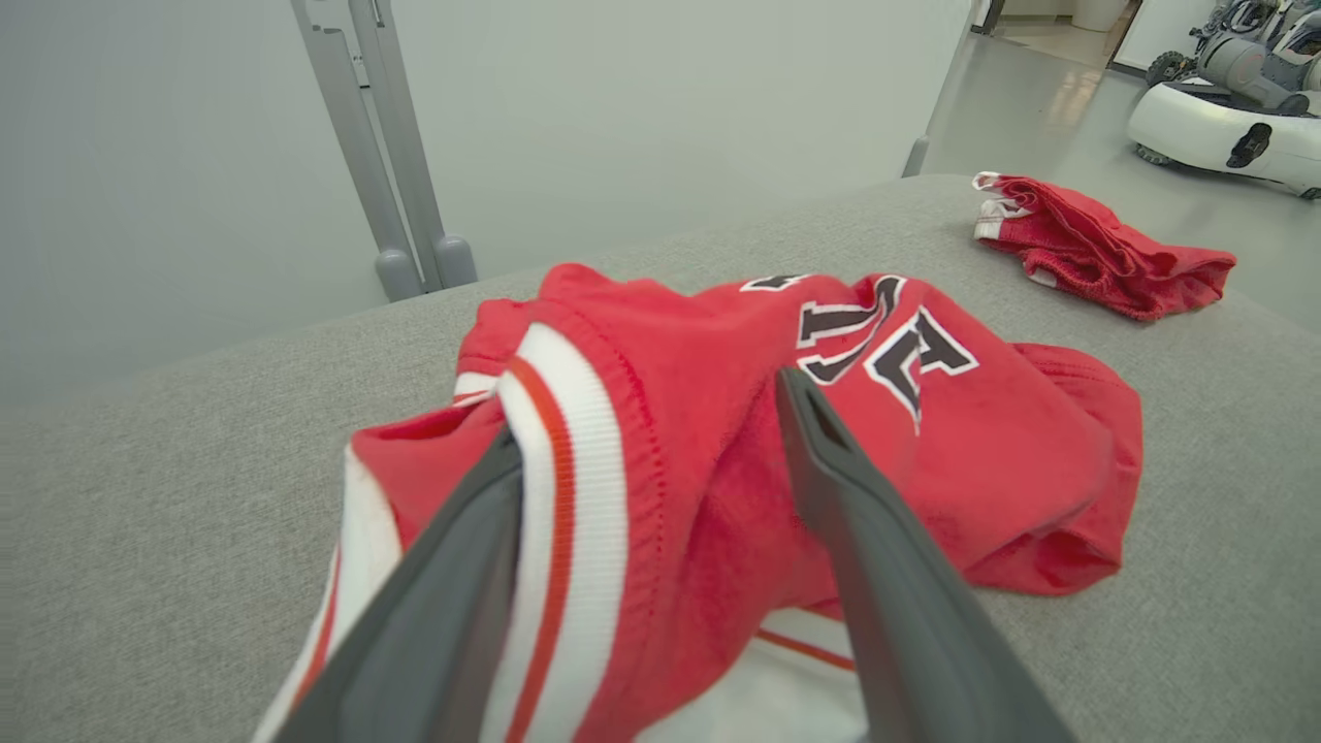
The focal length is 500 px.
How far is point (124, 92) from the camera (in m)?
0.393
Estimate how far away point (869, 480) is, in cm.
7.4
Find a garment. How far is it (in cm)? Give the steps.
Location: (1089, 256)
Edge pixels: (1075, 294), (1109, 209)
Size in pixels = sqrt((1109 - 1075)**2 + (294 - 209)**2) = 92 px
True size ~ 6.1 cm
Depth = focal length * true size / size in pixels = 500 * 6.1 / 92 = 33.2 cm
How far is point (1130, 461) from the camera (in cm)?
21.0
